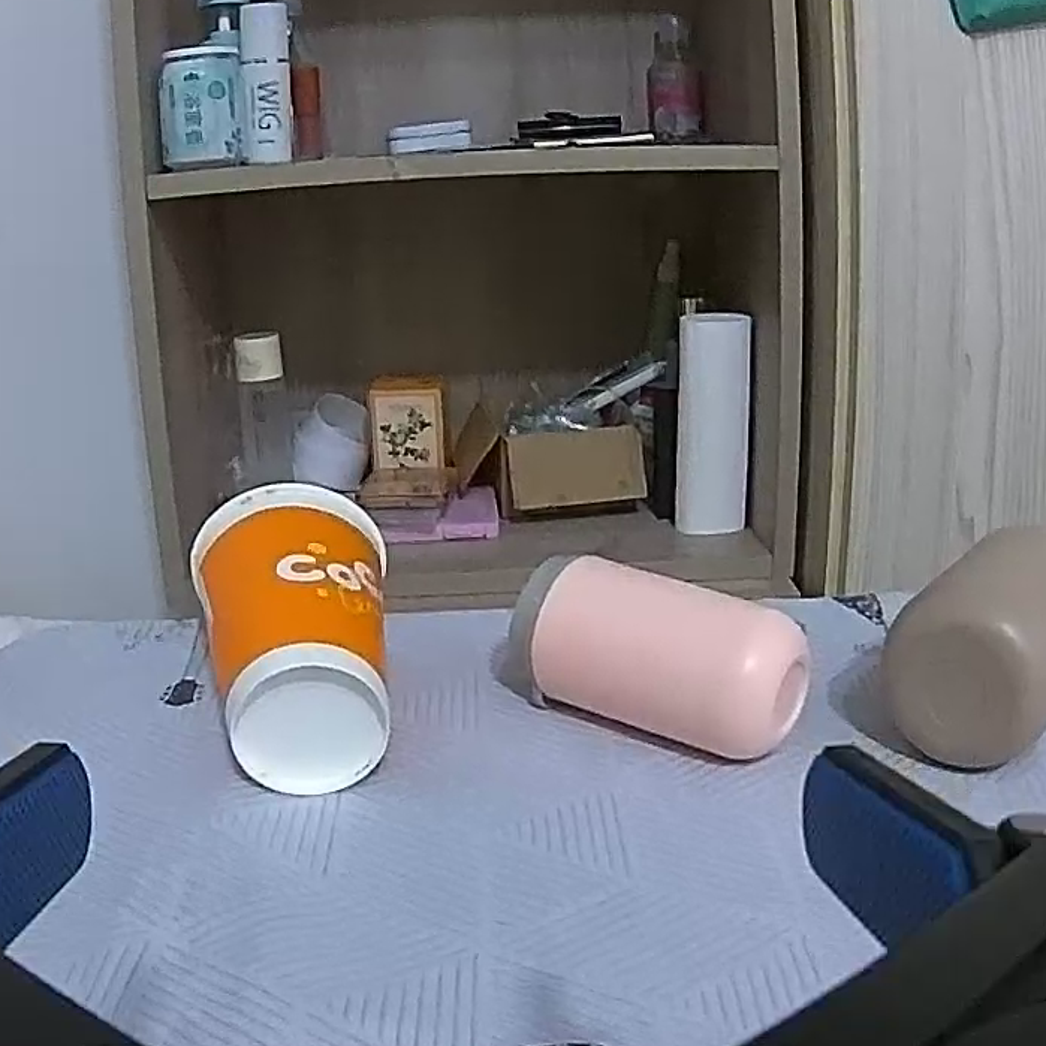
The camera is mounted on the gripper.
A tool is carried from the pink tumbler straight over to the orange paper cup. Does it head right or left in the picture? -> Left.
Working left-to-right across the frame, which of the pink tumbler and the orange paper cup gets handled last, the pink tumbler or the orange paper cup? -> The pink tumbler.
